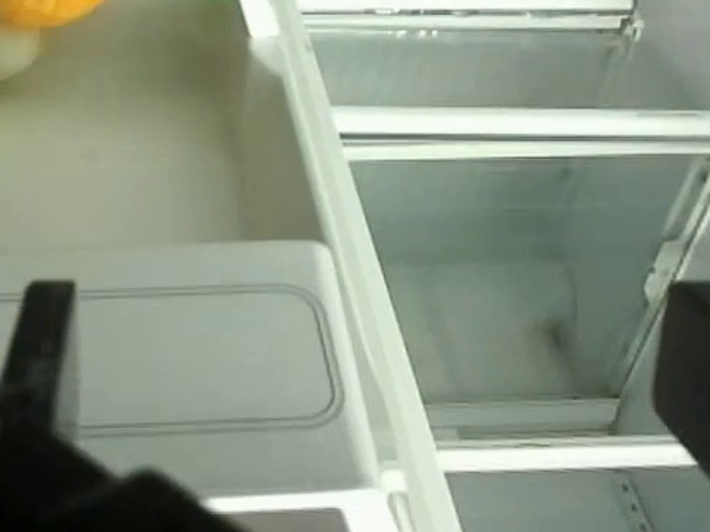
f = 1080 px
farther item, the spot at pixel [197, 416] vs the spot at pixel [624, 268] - the spot at pixel [624, 268]
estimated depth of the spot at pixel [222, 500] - 26cm
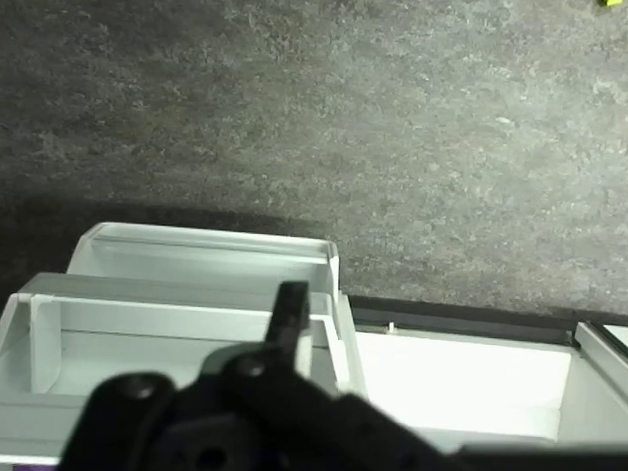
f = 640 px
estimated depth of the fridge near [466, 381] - 133cm
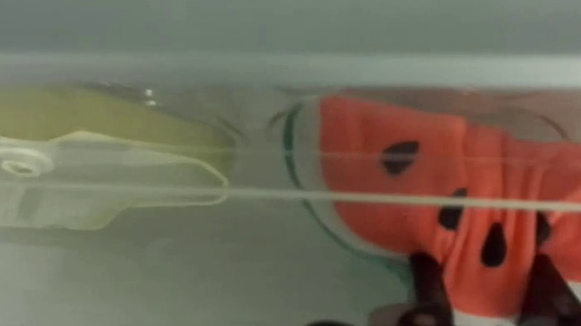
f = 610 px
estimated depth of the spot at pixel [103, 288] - 24cm
